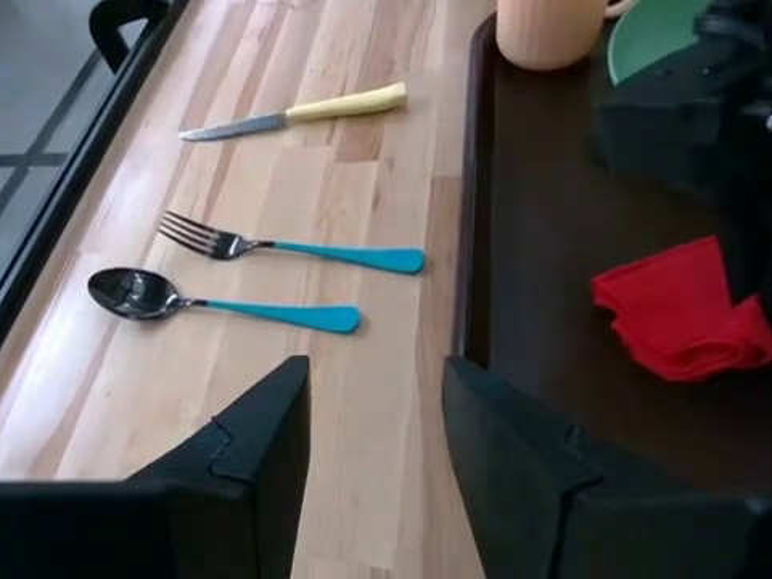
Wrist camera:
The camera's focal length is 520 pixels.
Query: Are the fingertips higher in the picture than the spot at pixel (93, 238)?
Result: No.
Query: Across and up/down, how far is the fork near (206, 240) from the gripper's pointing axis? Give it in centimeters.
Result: 11.3 cm left, then 4.4 cm down.
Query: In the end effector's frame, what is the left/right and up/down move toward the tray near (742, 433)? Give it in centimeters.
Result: 19.4 cm right, then 9.9 cm down.
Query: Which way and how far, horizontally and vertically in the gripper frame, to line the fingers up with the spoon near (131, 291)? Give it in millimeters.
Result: 159 mm left, then 70 mm down.
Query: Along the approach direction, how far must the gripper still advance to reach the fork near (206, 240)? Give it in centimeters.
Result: 30.0 cm.
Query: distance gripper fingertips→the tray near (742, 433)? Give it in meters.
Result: 0.252 m.
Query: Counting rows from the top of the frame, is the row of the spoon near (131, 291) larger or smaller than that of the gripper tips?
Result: Smaller.
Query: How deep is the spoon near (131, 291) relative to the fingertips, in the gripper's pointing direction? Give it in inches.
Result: 10.0 in.
